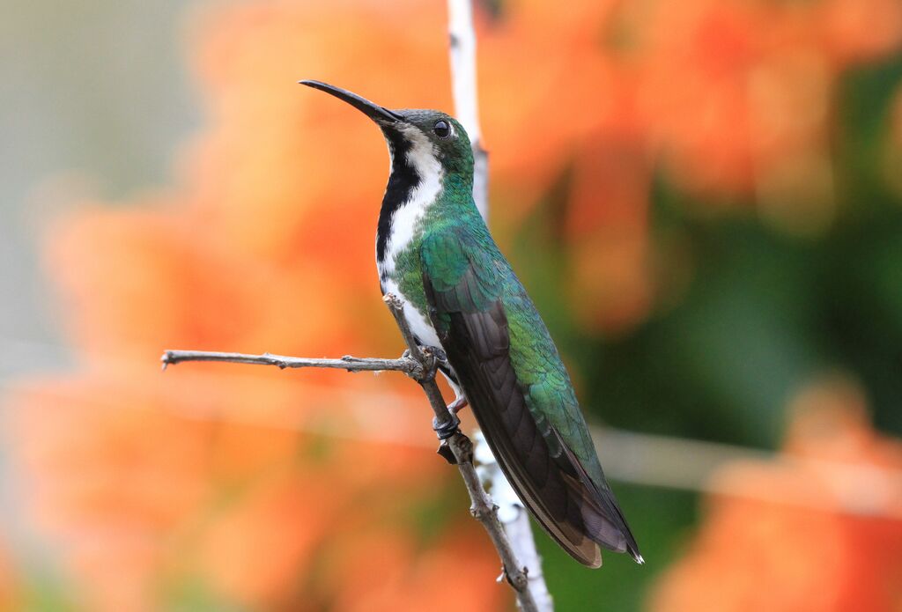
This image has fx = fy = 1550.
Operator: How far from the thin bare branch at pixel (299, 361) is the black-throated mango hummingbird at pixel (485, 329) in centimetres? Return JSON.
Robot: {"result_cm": 7.4}
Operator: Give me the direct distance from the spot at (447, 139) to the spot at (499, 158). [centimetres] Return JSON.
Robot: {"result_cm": 2.7}
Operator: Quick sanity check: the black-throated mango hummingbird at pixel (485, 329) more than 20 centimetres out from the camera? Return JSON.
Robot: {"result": true}
